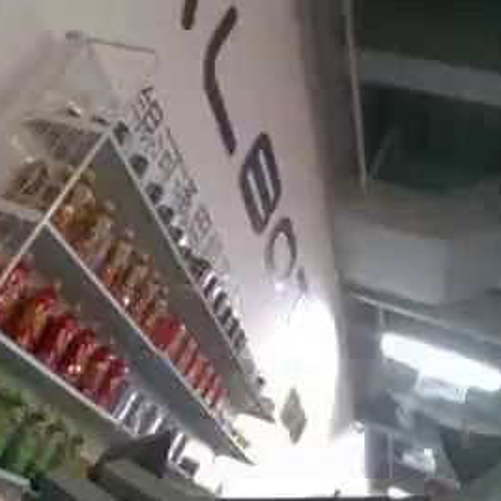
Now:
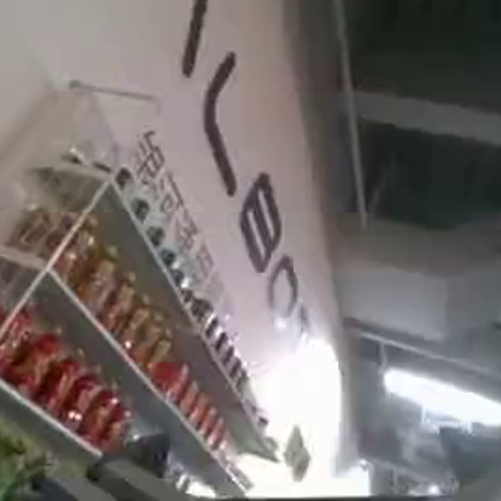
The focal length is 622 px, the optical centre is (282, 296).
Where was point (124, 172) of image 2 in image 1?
[122, 127]
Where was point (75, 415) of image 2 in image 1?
[74, 370]
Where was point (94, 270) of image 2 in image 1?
[92, 225]
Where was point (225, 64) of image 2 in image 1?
[226, 19]
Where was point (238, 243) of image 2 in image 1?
[237, 203]
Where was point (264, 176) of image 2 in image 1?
[264, 136]
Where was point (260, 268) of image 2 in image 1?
[259, 228]
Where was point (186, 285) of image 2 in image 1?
[184, 243]
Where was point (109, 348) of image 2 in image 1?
[107, 304]
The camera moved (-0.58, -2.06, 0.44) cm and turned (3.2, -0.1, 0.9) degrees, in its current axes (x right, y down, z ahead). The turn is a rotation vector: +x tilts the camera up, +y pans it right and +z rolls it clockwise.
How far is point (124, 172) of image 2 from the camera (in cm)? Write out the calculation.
Match in image 1: (122, 127)
Lens distortion: small
Corrected for the turn = (122, 127) rotated by (-3.2, 0.1, -0.9) degrees = (123, 166)
Shift in y = 166 - 172 = -6 px, too small to triangulate
Depth ≈ 183.0 cm
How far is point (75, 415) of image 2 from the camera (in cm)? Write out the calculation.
Match in image 1: (74, 370)
Lens distortion: small
Corrected for the turn = (74, 370) rotated by (-3.2, 0.1, -0.9) degrees = (75, 409)
Shift in y = 409 - 415 = -6 px, too small to triangulate
Depth ≈ 205.7 cm
